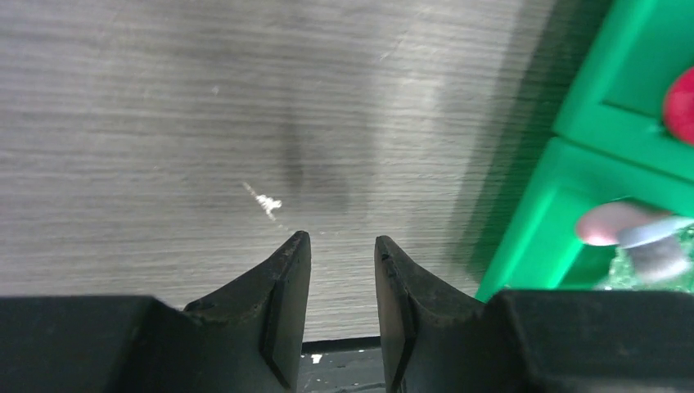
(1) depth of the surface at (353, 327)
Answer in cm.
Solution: 21.7 centimeters.
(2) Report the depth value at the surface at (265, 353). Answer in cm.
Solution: 6.7 centimeters.
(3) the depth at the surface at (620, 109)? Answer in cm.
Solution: 12.0 centimeters.
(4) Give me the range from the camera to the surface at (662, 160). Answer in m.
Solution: 0.116 meters.
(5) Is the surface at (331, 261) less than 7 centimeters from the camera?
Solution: No.
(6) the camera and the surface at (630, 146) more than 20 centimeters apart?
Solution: No.
